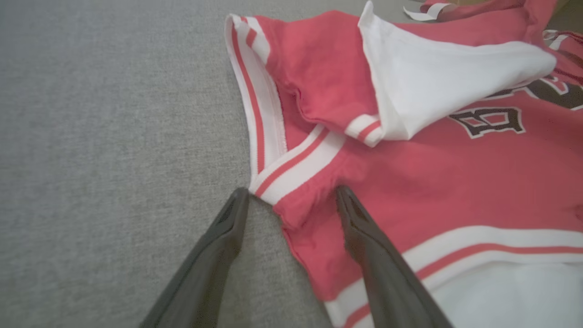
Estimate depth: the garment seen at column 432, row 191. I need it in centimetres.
It's roughly 11.3 centimetres from the lens.
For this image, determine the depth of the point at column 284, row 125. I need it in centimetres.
11.7 centimetres.
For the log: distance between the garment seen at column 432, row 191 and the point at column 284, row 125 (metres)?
About 0.083 metres.
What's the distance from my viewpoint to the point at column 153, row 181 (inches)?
3.8 inches from the camera.
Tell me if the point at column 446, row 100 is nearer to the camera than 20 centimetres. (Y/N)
Y
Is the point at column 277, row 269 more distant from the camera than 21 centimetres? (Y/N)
N
